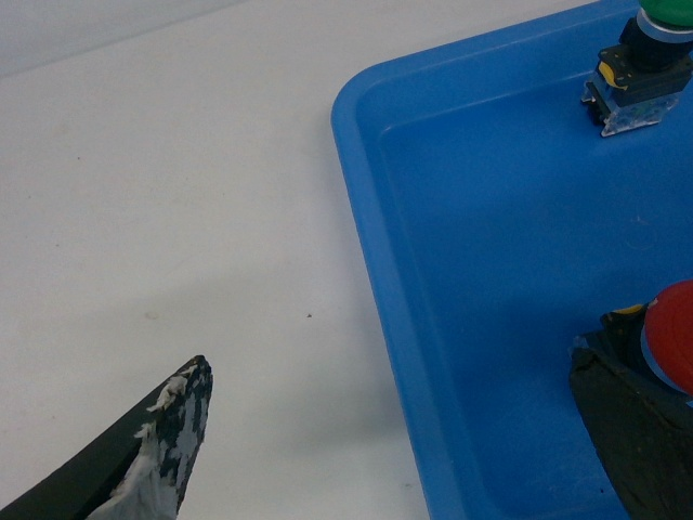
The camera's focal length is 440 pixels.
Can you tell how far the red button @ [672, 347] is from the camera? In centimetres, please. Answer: About 12.9cm.
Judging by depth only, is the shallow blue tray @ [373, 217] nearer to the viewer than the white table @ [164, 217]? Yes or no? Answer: Yes.
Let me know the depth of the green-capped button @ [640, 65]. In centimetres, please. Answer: About 20.2cm.
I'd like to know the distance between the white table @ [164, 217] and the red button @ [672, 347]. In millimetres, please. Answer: About 261mm.
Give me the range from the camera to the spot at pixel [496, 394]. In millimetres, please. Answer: About 199mm.
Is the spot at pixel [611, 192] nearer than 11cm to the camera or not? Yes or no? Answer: No.
